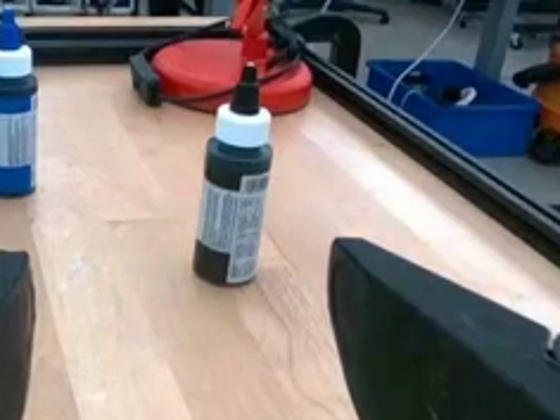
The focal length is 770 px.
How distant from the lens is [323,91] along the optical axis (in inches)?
27.92

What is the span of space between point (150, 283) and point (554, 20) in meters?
3.789

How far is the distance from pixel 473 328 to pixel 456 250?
0.411 metres

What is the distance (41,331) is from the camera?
0.351 metres

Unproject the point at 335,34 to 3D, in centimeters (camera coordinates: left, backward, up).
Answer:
(-5.3, -79.7, 17.8)

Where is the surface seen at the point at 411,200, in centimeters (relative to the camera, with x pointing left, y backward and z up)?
(-8.2, -53.6, 0.7)

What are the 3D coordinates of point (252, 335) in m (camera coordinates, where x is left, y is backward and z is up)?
(0.015, -0.379, -0.059)

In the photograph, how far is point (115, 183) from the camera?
0.494 m

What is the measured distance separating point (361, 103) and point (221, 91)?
0.396ft

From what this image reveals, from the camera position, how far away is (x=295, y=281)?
42.8 centimetres

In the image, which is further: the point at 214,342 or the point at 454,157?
the point at 454,157

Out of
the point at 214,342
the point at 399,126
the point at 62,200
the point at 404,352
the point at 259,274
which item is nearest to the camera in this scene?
the point at 404,352

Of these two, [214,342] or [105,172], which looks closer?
[214,342]

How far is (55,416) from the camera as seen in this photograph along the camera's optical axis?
307mm

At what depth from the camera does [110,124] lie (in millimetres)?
581

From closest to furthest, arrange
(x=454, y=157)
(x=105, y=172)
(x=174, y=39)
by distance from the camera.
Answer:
1. (x=105, y=172)
2. (x=454, y=157)
3. (x=174, y=39)

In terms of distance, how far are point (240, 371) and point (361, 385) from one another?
0.853 feet

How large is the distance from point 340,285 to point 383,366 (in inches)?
0.58

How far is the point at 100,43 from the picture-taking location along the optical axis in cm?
71.2

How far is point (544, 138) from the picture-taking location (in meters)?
2.801

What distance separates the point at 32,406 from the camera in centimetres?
30.9

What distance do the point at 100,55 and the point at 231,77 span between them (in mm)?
151

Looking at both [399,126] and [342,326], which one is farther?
[399,126]
